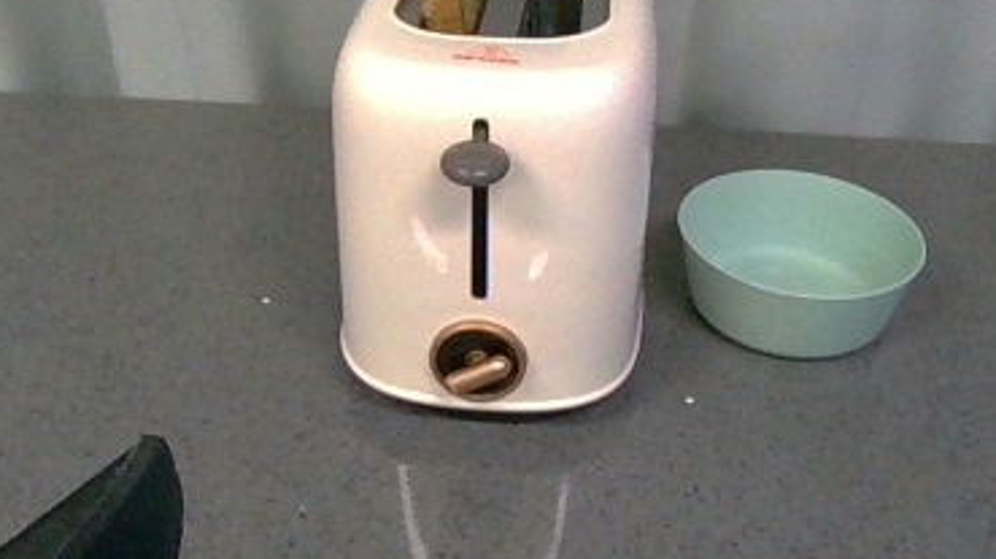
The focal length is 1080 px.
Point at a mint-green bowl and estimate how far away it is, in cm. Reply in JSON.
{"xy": [803, 260], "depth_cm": 58.3}
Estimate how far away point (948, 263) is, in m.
0.600
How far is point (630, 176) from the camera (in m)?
0.410
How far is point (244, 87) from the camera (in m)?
0.749
